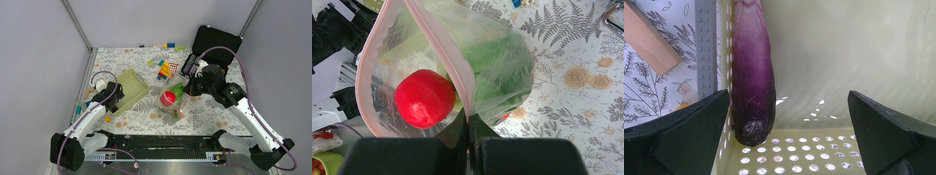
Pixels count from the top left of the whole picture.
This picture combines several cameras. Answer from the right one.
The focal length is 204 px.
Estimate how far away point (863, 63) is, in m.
0.242
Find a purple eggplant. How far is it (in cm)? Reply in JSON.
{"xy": [752, 77], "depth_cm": 18.6}
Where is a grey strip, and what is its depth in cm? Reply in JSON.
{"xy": [705, 44], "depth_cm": 13.6}
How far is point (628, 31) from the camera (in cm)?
18.8
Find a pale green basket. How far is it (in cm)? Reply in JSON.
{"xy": [873, 25], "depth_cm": 23.7}
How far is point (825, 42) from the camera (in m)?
0.231
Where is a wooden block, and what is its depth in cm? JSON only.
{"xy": [639, 35], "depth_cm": 19.0}
